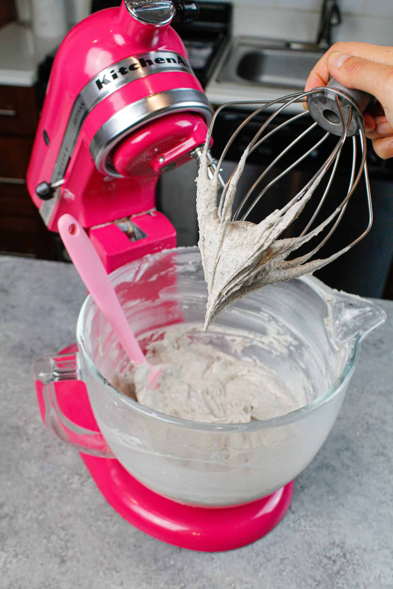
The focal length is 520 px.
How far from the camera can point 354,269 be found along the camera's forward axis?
172 centimetres

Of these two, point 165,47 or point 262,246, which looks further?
point 165,47

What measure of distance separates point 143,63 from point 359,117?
24cm

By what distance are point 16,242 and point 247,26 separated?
122 cm

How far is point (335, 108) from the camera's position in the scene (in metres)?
0.50

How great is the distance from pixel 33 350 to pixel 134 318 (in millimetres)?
162

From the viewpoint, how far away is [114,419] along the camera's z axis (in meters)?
0.53

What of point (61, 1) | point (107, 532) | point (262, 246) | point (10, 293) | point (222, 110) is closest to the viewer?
point (262, 246)

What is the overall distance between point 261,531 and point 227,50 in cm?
173

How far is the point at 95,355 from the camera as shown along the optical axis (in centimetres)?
63

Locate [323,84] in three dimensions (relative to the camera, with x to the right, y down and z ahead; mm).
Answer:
(156, -259, 644)

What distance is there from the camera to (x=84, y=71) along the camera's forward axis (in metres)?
0.59

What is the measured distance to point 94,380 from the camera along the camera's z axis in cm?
52

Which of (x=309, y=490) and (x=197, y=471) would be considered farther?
(x=309, y=490)

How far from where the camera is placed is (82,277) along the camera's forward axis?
0.60 meters

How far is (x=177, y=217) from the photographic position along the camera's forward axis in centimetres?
179

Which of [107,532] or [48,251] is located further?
[48,251]

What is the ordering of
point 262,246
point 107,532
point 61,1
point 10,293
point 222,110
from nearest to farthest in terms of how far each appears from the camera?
point 262,246 < point 107,532 < point 10,293 < point 222,110 < point 61,1

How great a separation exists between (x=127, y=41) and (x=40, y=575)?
22.6 inches

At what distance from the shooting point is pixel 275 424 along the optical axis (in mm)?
472

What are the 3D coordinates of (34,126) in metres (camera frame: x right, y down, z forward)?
(-0.53, -0.55, 1.72)

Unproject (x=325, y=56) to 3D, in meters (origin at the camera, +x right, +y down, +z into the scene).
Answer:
(0.15, -0.27, 0.60)

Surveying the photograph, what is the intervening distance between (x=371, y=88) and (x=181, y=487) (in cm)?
44
